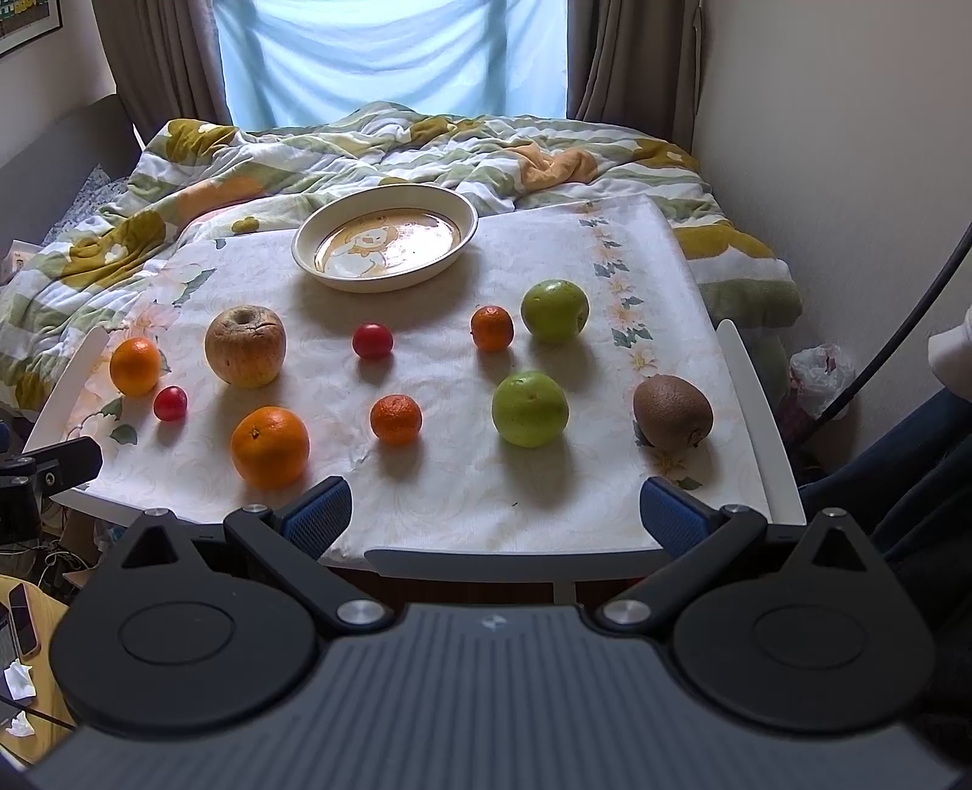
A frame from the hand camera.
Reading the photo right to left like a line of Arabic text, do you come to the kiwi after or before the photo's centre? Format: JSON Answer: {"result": "before"}
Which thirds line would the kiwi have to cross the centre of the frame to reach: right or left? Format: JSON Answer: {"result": "left"}
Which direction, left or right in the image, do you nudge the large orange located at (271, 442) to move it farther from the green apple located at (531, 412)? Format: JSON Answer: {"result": "left"}
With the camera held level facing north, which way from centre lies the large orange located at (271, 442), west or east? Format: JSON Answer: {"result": "west"}
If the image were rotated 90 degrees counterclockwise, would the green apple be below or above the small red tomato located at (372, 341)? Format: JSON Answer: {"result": "above"}
